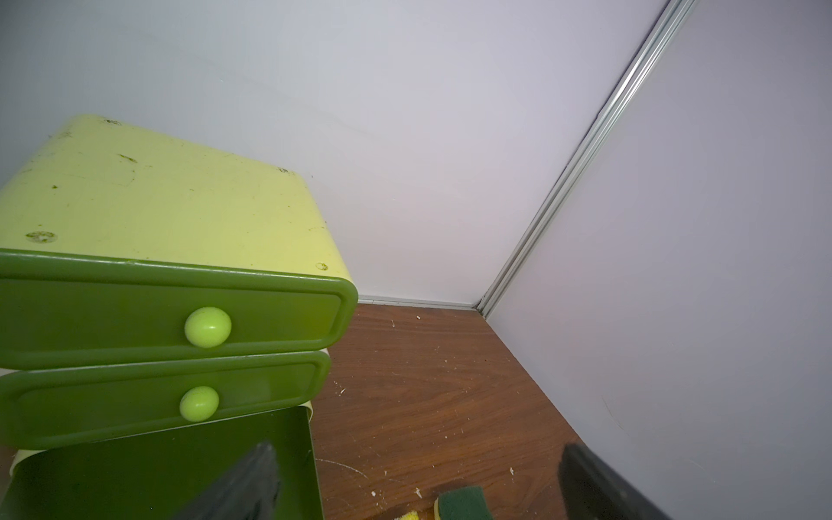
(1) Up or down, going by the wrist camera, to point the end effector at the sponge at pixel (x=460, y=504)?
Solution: To aim directly at the sponge at pixel (x=460, y=504), the end effector must shift, in its own camera frame, down.
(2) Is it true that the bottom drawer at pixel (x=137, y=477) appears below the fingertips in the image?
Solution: Yes.
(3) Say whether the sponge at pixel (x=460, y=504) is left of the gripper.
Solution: no
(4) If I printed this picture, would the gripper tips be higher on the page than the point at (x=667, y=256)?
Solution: No.
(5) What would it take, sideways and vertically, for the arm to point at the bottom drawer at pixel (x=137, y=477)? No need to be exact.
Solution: The horizontal and vertical correction to target the bottom drawer at pixel (x=137, y=477) is 23 cm left and 16 cm down.
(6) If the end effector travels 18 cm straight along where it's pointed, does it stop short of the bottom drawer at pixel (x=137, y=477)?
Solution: no
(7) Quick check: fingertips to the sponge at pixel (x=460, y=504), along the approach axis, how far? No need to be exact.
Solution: Moving straight along its axis, the tool tip reaches the level of the sponge at pixel (x=460, y=504) after 13 cm.
